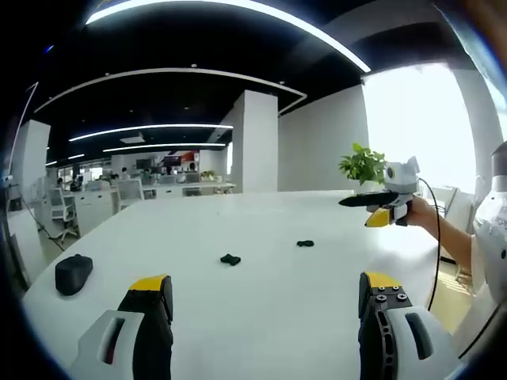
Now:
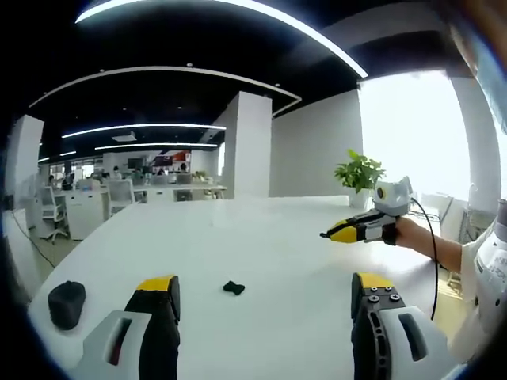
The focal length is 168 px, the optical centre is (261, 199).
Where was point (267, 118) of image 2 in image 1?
[273, 116]
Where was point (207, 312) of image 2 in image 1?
[204, 279]
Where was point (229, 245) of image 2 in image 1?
[232, 228]
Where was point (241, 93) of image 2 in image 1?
[246, 91]
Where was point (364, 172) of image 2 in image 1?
[368, 164]
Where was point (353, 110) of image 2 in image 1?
[358, 105]
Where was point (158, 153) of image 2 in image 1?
[167, 153]
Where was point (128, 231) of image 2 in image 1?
[138, 220]
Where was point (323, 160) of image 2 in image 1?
[330, 156]
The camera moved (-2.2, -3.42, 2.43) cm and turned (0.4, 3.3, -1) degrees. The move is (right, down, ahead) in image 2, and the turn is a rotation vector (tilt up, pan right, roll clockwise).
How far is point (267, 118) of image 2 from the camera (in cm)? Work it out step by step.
Match in image 1: (273, 116)
Lens distortion: too large to triangulate
Depth by eye ~ 322.5 cm
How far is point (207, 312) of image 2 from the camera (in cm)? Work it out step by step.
Match in image 1: (204, 279)
Lens distortion: too large to triangulate
Depth by eye ~ 17.0 cm
